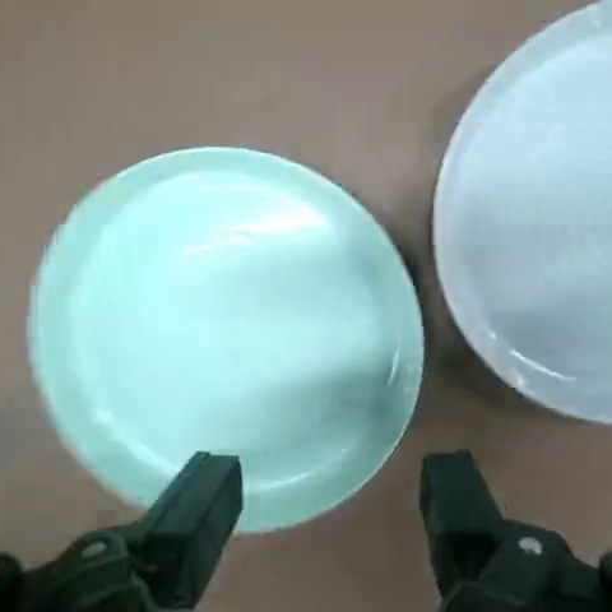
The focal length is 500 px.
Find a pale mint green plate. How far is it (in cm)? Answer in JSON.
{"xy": [225, 306], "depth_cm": 24.7}
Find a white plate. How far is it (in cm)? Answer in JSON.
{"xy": [601, 217], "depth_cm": 23.2}
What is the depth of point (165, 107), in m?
0.232
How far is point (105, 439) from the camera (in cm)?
25.7
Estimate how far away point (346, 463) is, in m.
0.257
